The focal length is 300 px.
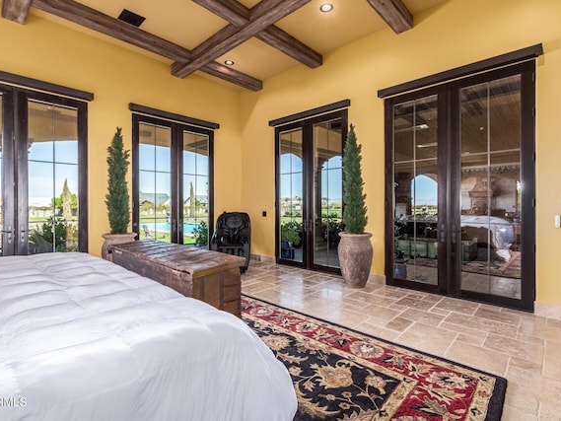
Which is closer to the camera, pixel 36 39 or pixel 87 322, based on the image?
pixel 87 322

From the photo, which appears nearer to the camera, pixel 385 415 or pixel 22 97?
pixel 385 415

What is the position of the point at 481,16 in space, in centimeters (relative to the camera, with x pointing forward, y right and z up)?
(374, 242, 234)

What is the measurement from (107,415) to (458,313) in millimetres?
3597

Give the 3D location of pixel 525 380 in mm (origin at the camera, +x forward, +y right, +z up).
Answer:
(2098, 1650, -1143)

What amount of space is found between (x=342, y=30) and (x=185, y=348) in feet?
16.1

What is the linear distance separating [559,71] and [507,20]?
86 cm

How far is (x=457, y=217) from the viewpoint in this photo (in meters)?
3.94

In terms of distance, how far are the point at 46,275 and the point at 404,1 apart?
484 cm

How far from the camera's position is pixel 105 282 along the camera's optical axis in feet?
5.22

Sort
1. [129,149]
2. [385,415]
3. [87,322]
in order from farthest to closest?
[129,149] > [385,415] > [87,322]

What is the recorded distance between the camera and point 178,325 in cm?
105

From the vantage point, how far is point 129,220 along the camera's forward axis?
4675 mm

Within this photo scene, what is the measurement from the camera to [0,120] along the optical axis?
3844 mm

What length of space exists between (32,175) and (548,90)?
6.35 m

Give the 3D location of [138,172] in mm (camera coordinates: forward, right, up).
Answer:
(5153, -2448, 660)

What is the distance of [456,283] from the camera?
154 inches

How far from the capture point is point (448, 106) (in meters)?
3.99

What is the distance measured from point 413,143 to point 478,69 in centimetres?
109

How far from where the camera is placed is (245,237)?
18.5 ft

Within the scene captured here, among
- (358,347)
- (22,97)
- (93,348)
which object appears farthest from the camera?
(22,97)

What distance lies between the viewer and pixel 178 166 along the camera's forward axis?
5.70 m

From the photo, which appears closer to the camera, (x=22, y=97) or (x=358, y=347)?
(x=358, y=347)
